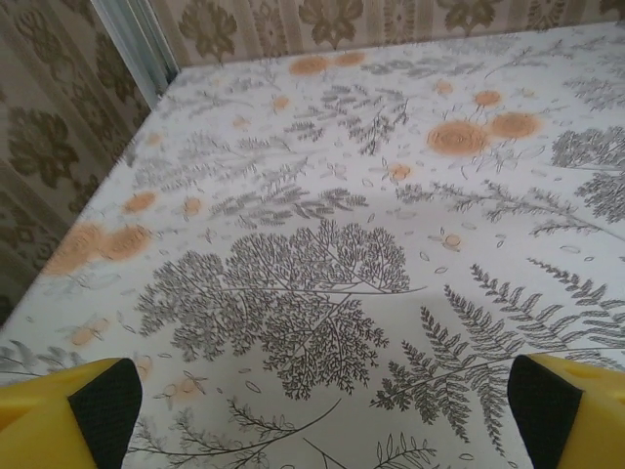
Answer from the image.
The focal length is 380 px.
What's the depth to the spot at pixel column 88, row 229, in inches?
10.8
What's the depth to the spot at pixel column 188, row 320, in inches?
8.3
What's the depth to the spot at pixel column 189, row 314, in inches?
8.4
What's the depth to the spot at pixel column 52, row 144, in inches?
13.4
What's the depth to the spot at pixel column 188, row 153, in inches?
12.4
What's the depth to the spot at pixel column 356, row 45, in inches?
16.7
